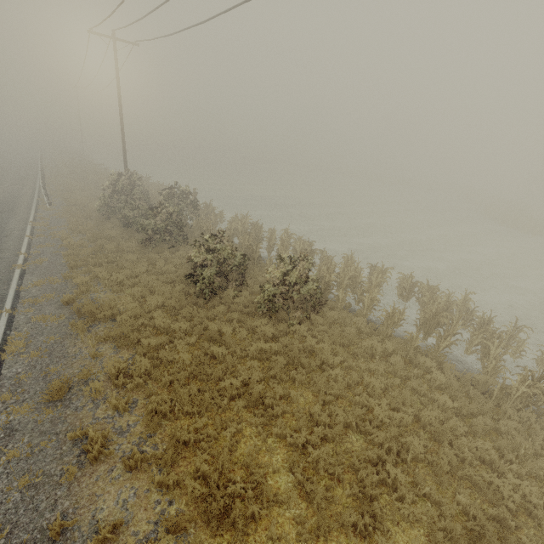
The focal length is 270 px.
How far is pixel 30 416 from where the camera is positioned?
22.7 ft

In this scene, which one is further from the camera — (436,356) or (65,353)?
(436,356)

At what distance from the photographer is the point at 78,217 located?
20.5m

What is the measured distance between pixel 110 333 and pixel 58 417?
104 inches

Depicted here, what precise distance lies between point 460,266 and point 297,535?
70.1ft

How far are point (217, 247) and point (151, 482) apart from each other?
8.06 m

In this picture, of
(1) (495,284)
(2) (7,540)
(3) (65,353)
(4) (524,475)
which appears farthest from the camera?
(1) (495,284)

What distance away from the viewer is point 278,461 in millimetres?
6520

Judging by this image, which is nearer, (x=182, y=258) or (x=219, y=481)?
(x=219, y=481)

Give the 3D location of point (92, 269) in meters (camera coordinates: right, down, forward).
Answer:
(-9.01, -0.15, 13.62)

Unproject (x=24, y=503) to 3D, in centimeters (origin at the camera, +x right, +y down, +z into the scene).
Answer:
(-487, 455, 535)

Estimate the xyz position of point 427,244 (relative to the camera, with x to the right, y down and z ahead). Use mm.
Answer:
(14336, -2539, 25000)

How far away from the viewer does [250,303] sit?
12.2m

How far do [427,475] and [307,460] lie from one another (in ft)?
9.48

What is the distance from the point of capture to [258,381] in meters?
8.77

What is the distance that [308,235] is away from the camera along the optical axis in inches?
935

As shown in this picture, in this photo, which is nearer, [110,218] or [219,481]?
[219,481]

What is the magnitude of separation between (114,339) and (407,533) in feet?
32.1

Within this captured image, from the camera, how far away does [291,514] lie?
18.9 ft

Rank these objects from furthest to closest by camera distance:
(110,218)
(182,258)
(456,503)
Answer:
(110,218), (182,258), (456,503)
